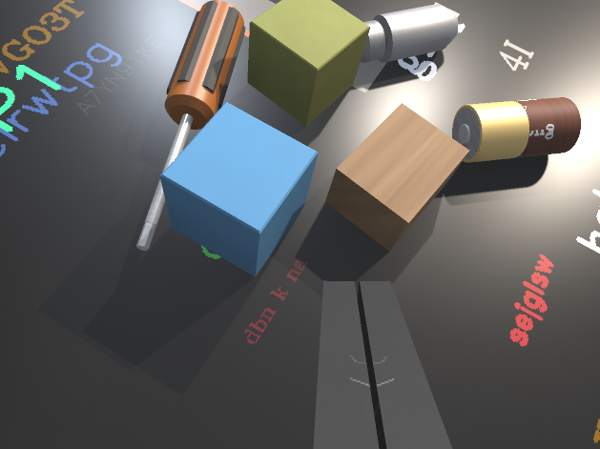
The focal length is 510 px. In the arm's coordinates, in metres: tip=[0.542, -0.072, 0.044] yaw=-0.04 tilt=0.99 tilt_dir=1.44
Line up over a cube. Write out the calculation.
Cube: at (237, 187)
Where the gripper would land if it went straight down: (303, 377)
Gap right in the image ≈ -0.027 m
Gap up in the image ≈ 0.055 m
Image right, in the arm's axes = (cos(yaw), sin(yaw)) = (cos(-0.04), sin(-0.04)) = (0.999, -0.040)
Image up, in the arm's axes = (-sin(yaw), cos(yaw)) = (0.040, 0.999)
Move = gap right · image right + gap up · image up = -0.027 · (0.999, -0.040) + 0.055 · (0.040, 0.999) = (-0.025, 0.056) m
Goal = tip + move = (0.542, -0.072) + (-0.025, 0.056) = (0.517, -0.016) m
Length of the move = √((-0.025)² + 0.056²) = 0.061 m
Lined up before the move (within 0.02 m)? 0.061 ≥ 0.02, so no
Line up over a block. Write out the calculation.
Block: at (394, 175)
Where the gripper would land if it went straight down: (303, 377)
Gap right in the image ≈ 0.032 m
Gap up in the image ≈ 0.073 m
Image right, in the arm's axes = (cos(yaw), sin(yaw)) = (cos(-0.04), sin(-0.04)) = (0.999, -0.040)
Image up, in the arm's axes = (-sin(yaw), cos(yaw)) = (0.040, 0.999)
Move = gap right · image right + gap up · image up = 0.032 · (0.999, -0.040) + 0.073 · (0.040, 0.999) = (0.035, 0.072) m
Goal = tip + move = (0.542, -0.072) + (0.035, 0.072) = (0.577, 0.000) m
Length of the move = √(0.035² + 0.072²) = 0.080 m
Lined up before the move (within 0.02 m)? 0.080 ≥ 0.02, so no
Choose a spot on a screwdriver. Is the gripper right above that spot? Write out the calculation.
Screwdriver: at (198, 85)
Where the gripper would land if it went straight down: (303, 377)
Gap right in the image ≈ -0.047 m
Gap up in the image ≈ 0.113 m
Image right, in the arm's axes = (cos(yaw), sin(yaw)) = (cos(-0.04), sin(-0.04)) = (0.999, -0.040)
Image up, in the arm's axes = (-sin(yaw), cos(yaw)) = (0.040, 0.999)
Move = gap right · image right + gap up · image up = -0.047 · (0.999, -0.040) + 0.113 · (0.040, 0.999) = (-0.042, 0.115) m
Goal = tip + move = (0.542, -0.072) + (-0.042, 0.115) = (0.500, 0.043) m
Length of the move = √((-0.042)² + 0.115²) = 0.122 m
Lined up (within 0.02 m)? 0.122 ≥ 0.02, so no
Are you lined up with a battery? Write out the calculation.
Battery: at (517, 129)
Where the gripper would land if it went straight down: (303, 377)
Gap right in the image ≈ 0.091 m
Gap up in the image ≈ 0.104 m
Image right, in the arm's axes = (cos(yaw), sin(yaw)) = (cos(-0.04), sin(-0.04)) = (0.999, -0.040)
Image up, in the arm's axes = (-sin(yaw), cos(yaw)) = (0.040, 0.999)
Move = gap right · image right + gap up · image up = 0.091 · (0.999, -0.040) + 0.104 · (0.040, 0.999) = (0.095, 0.100) m
Goal = tip + move = (0.542, -0.072) + (0.095, 0.100) = (0.637, 0.028) m
Length of the move = √(0.095² + 0.100²) = 0.138 m
Lined up (within 0.02 m)? 0.138 ≥ 0.02, so no
